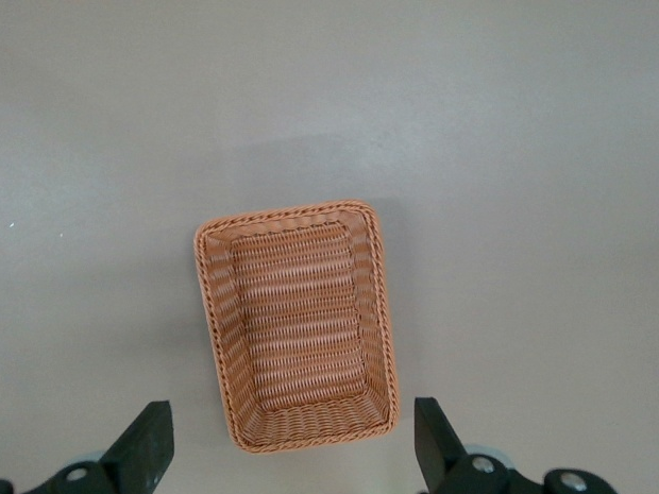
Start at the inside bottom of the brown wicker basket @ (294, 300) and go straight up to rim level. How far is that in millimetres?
59
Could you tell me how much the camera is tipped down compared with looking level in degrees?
82
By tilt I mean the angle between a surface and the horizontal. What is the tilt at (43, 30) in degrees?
0
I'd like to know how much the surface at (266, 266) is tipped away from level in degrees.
1
